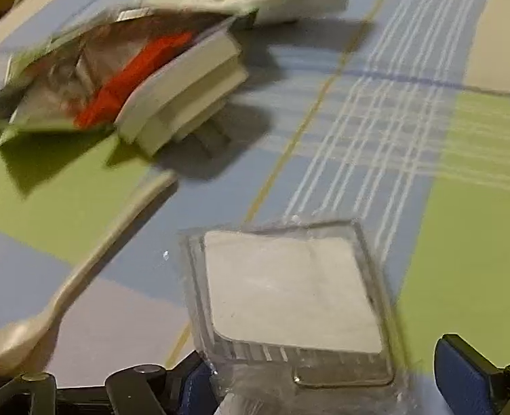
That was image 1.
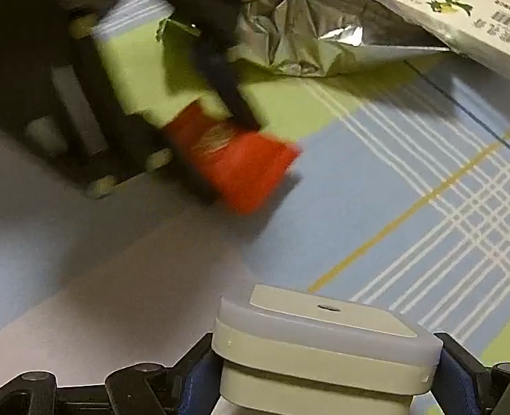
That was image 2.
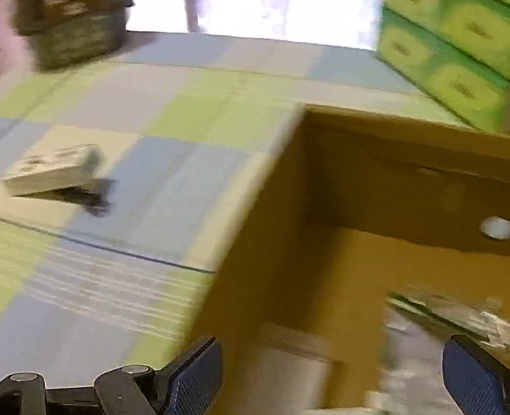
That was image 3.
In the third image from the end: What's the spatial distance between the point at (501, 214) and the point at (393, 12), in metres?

0.191 meters

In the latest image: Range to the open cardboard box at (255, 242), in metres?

0.345 meters

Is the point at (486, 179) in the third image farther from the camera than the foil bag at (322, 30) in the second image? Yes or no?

yes

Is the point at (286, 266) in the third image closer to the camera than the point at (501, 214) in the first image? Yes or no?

no

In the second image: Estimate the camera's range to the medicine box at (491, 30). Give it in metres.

0.266 meters

